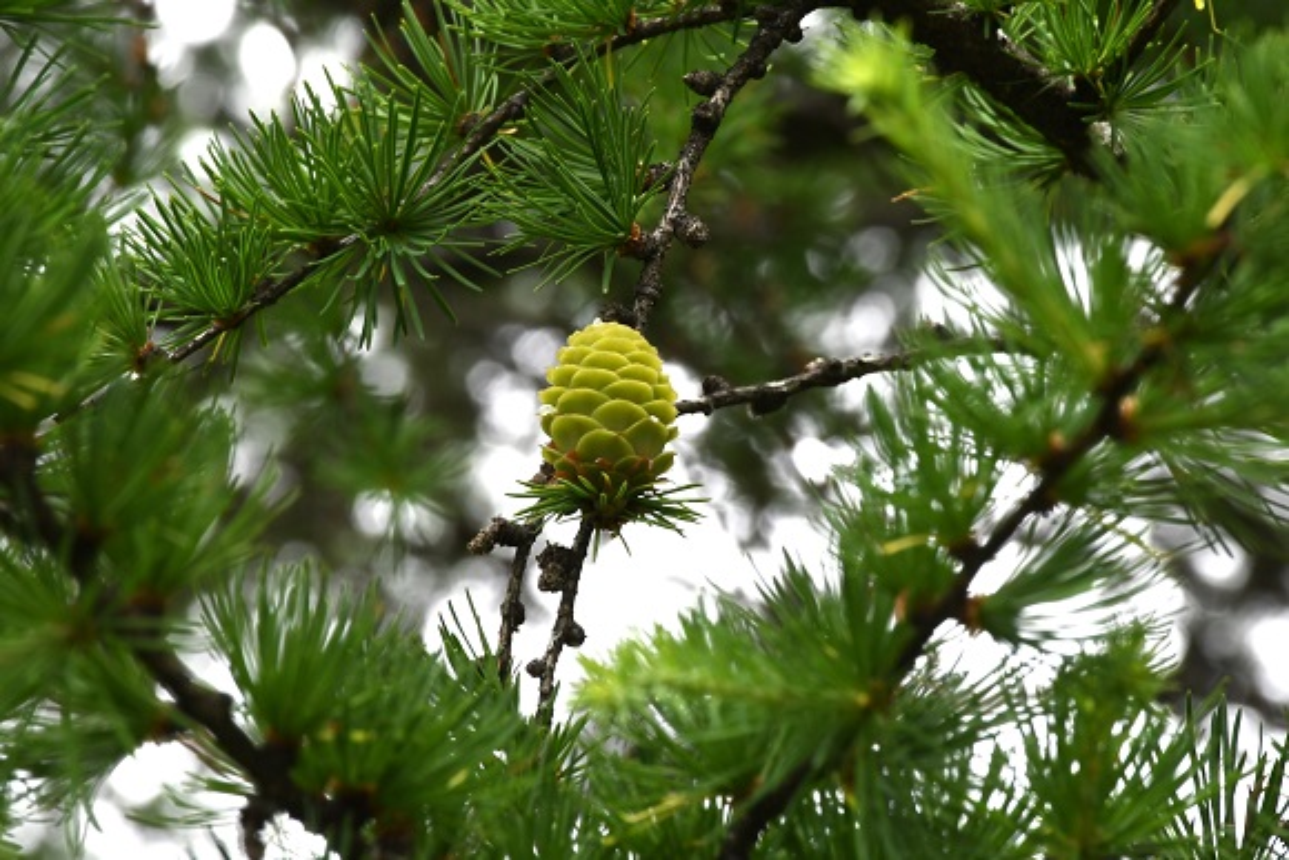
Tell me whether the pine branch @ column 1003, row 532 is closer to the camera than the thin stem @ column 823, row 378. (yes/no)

yes

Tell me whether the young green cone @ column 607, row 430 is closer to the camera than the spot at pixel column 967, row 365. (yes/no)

no

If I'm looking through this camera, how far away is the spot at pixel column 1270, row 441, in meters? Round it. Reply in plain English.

Looking through the camera, the spot at pixel column 1270, row 441 is about 0.30 meters away.

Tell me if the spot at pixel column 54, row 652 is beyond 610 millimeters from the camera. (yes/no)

no

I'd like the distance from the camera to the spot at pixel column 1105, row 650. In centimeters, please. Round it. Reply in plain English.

The distance from the camera to the spot at pixel column 1105, row 650 is 32 centimeters.

